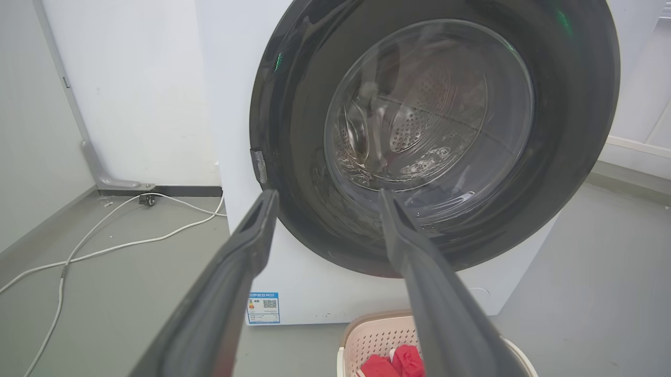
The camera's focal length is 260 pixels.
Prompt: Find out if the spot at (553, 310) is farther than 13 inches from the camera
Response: Yes.

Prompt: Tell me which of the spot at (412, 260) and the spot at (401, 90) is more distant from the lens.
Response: The spot at (401, 90).

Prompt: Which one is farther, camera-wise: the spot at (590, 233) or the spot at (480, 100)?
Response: The spot at (590, 233).

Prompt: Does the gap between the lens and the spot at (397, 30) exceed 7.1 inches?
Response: Yes.

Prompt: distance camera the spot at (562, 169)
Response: 14.9 inches.

